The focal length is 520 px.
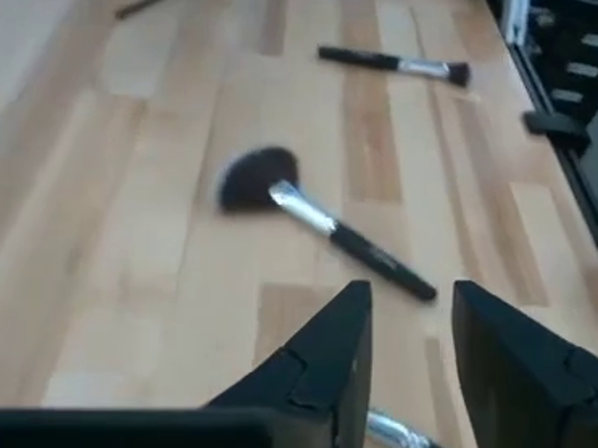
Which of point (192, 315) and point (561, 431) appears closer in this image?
point (561, 431)

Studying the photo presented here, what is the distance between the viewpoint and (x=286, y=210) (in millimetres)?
325

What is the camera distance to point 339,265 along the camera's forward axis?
1.003ft

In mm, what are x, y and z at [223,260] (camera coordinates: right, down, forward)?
(-41, 20, 299)

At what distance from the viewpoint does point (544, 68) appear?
0.658 meters

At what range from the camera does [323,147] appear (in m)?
0.373

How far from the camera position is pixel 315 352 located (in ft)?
0.241

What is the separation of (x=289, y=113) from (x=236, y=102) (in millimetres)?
39

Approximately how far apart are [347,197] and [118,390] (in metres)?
0.175

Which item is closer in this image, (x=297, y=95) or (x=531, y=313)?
(x=531, y=313)

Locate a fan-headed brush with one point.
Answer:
(324,223)

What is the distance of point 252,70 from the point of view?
42.2cm

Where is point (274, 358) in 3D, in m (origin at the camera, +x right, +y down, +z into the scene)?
(-0.003, 0.018, 0.072)

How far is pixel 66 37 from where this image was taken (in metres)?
0.413

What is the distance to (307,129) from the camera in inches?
15.07

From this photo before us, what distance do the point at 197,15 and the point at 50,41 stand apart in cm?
11.9

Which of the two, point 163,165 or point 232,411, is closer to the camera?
point 232,411

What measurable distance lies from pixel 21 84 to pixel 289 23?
0.742 ft
